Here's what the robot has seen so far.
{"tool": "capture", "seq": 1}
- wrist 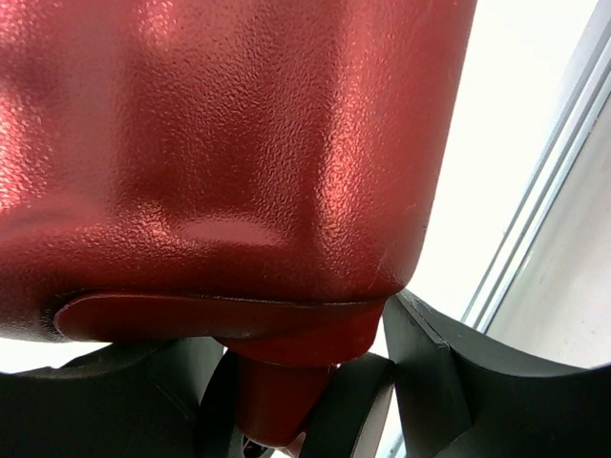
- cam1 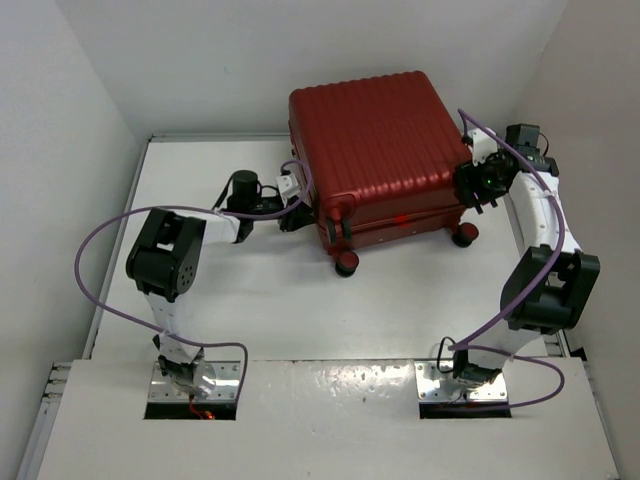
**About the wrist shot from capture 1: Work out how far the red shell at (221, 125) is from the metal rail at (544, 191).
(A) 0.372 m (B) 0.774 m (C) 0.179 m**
A

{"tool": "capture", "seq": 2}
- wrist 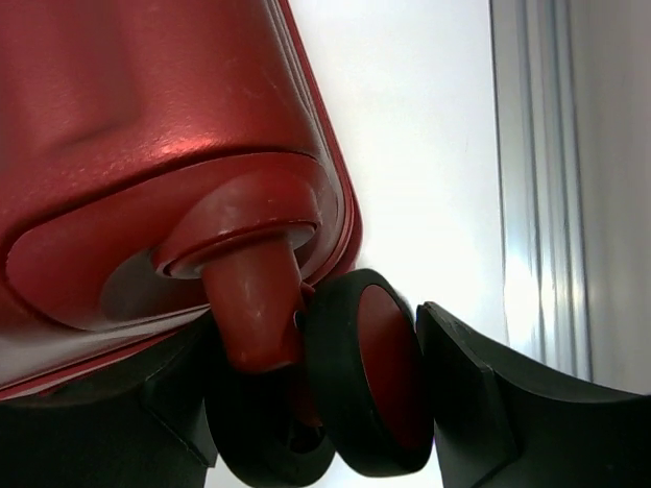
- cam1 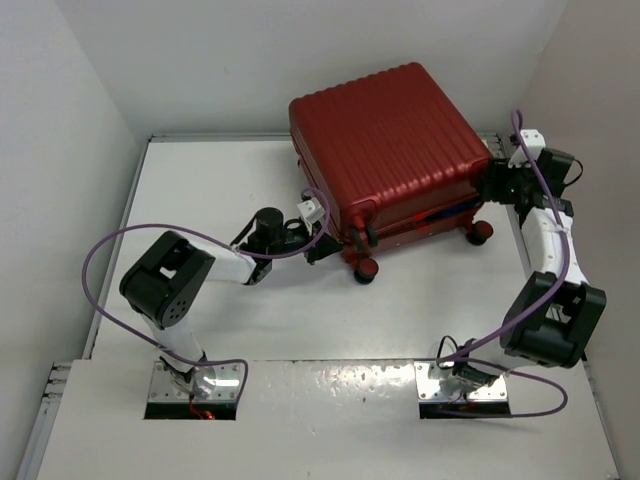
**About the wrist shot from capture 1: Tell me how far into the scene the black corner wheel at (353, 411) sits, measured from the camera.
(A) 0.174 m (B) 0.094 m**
B

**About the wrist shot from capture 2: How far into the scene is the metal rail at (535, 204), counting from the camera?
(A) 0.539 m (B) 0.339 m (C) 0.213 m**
B

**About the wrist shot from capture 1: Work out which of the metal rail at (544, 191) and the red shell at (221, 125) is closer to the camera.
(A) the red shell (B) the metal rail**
A

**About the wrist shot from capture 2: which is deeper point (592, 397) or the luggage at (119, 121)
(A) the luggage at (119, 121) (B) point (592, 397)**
A

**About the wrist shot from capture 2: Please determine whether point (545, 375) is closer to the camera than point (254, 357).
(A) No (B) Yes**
B

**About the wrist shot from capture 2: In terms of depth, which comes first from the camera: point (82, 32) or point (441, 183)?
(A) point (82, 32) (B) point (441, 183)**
A

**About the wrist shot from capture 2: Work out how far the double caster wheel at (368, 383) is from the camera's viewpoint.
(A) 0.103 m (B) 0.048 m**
A

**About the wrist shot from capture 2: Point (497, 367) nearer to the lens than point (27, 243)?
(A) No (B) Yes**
B

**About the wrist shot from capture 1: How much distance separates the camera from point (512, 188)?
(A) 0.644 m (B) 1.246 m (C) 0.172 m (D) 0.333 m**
D

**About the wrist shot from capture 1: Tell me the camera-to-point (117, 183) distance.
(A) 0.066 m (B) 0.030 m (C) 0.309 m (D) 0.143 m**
A

